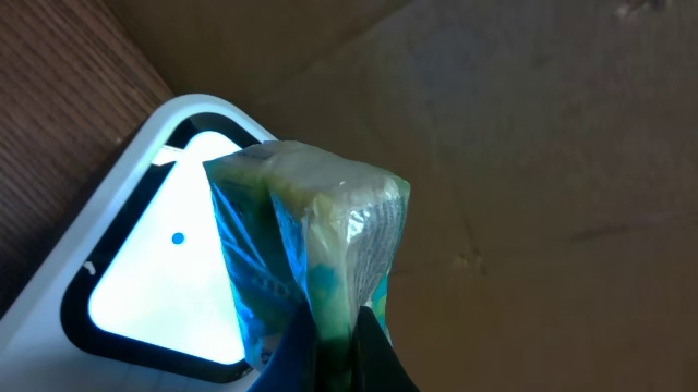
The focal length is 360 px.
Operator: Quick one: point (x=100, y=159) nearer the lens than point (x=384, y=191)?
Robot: no
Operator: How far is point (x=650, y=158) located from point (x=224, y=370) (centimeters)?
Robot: roughly 19.2 cm
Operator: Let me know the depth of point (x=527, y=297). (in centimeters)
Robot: Roughly 21.4 cm.
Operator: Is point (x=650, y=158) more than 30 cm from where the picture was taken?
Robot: no
